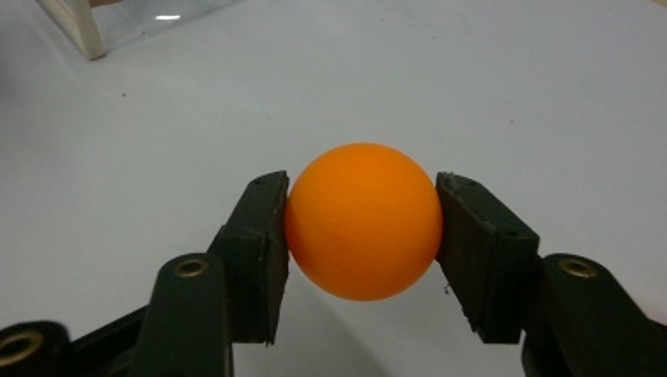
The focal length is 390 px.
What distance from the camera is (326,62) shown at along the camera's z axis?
229 mm

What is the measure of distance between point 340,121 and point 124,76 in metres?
0.124

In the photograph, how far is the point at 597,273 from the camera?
0.212 ft

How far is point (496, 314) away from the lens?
73 mm

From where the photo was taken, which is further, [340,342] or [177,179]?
[177,179]

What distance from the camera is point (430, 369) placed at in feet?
0.461

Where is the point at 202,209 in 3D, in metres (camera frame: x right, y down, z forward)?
(-0.058, 0.009, 0.170)

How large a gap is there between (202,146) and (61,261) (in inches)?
3.01

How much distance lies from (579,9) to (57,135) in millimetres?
346

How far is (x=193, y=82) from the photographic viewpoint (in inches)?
8.40

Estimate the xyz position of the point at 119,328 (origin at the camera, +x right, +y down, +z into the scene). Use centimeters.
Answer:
(-3.6, 2.3, 6.4)

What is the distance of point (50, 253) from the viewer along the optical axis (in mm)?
154

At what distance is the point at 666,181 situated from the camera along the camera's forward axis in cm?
19.5

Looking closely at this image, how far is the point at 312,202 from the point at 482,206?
0.112 feet

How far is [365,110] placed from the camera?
209mm

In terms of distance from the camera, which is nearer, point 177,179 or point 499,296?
point 499,296

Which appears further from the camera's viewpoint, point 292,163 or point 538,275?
point 292,163

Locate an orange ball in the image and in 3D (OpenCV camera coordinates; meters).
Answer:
[363,222], at (0.005, 0.006, 0.071)
